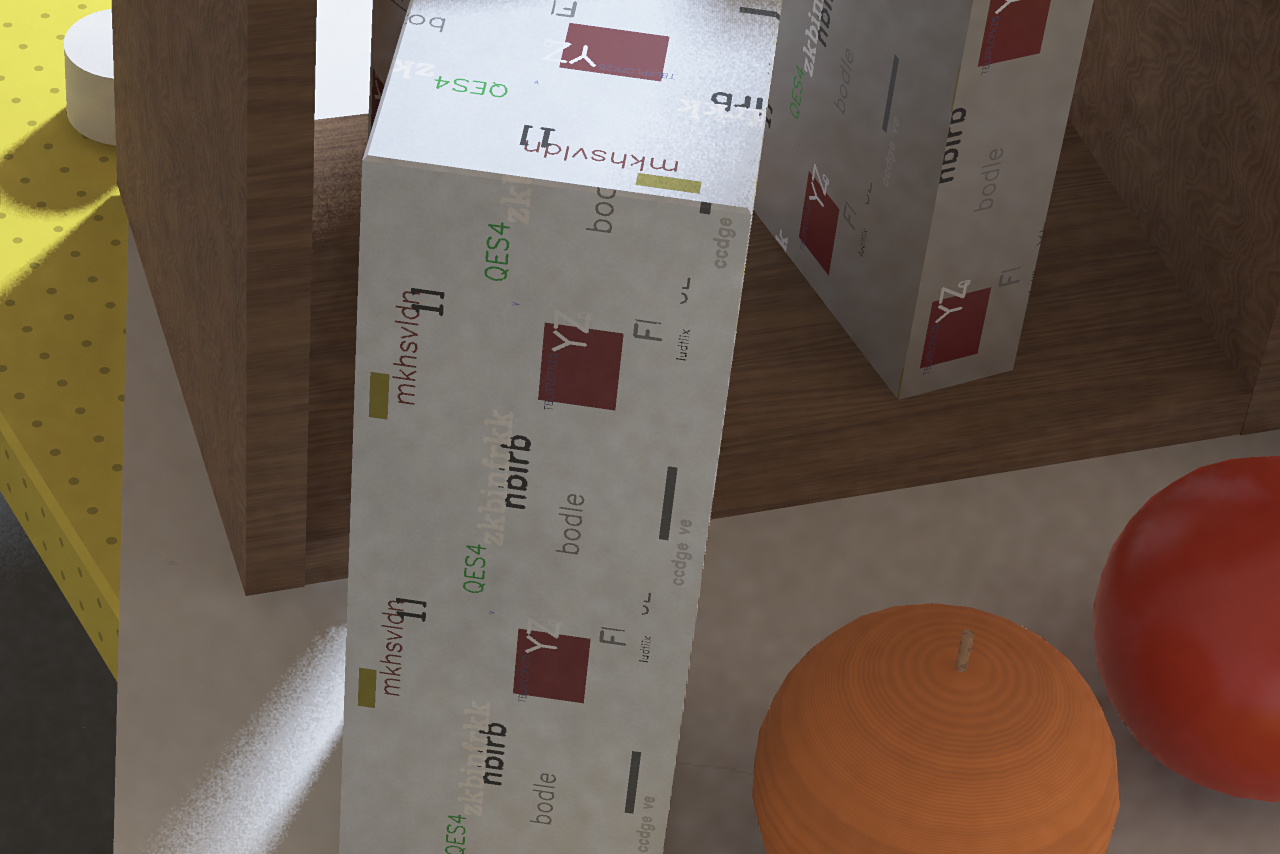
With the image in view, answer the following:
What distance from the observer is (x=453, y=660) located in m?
0.650

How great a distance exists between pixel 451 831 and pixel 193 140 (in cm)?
17.4

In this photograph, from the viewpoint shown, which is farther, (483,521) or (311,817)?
(311,817)

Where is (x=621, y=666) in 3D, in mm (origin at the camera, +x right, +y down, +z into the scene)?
(-4, 49, 645)

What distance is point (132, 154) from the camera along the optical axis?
83.5 cm

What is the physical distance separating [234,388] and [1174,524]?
21.6cm

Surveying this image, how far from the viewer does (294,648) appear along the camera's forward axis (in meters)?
0.749

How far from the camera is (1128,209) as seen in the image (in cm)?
87.9

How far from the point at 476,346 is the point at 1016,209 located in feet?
0.751

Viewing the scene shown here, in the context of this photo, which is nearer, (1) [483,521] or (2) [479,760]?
(1) [483,521]

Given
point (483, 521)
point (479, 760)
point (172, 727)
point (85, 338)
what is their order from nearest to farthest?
point (483, 521) → point (479, 760) → point (172, 727) → point (85, 338)

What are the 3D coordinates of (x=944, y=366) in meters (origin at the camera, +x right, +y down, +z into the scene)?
(0.078, -0.015, 0.810)

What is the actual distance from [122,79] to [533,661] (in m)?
0.258

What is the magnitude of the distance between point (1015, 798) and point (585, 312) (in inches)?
5.74

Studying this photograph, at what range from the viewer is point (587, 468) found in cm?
61.0

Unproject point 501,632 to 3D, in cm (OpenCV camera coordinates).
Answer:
(-2.8, 4.2, 64.3)

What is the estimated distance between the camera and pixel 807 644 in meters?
0.765

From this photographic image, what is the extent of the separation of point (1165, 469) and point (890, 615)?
0.167 metres

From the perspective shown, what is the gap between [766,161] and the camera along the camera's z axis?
84.9 cm

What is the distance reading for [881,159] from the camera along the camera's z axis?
0.788 meters

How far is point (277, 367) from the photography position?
715 mm

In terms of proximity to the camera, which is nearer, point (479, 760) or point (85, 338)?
point (479, 760)

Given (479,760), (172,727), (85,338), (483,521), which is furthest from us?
(85,338)
